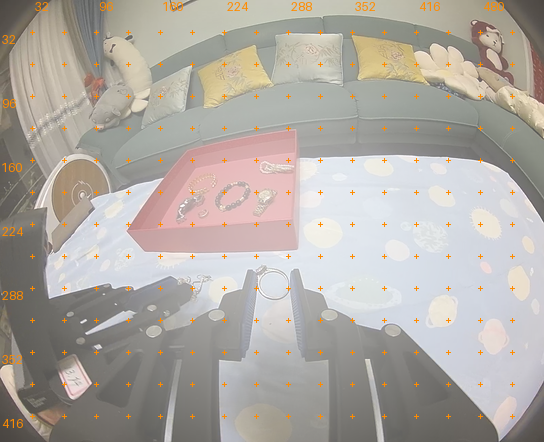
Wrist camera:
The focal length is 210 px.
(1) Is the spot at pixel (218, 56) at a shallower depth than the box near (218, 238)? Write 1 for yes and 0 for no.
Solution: 0
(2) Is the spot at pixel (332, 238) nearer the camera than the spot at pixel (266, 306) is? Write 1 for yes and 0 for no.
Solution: 0
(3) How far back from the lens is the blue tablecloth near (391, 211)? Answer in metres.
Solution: 0.242 m
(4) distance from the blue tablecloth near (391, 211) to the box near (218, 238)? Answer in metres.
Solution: 0.220 m
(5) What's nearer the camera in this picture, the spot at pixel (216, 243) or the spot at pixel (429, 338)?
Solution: the spot at pixel (429, 338)
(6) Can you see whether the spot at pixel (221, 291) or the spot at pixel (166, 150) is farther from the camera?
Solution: the spot at pixel (166, 150)
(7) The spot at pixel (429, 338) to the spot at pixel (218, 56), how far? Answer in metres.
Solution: 1.720 m
